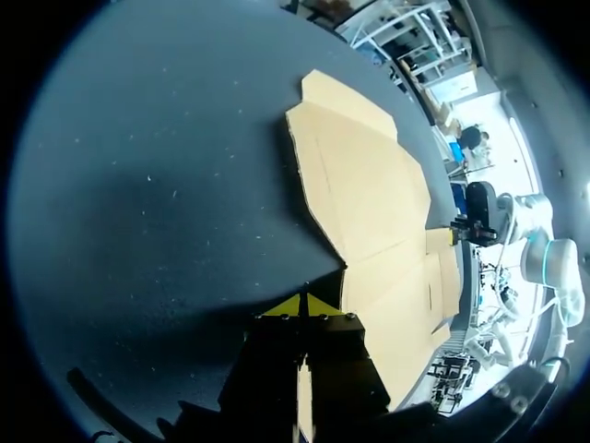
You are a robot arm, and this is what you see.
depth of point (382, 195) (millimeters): 178
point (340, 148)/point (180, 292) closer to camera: point (180, 292)
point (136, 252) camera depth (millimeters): 61
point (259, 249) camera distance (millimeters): 99
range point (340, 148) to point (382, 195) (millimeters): 63
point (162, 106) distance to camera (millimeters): 72
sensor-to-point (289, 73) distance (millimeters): 139
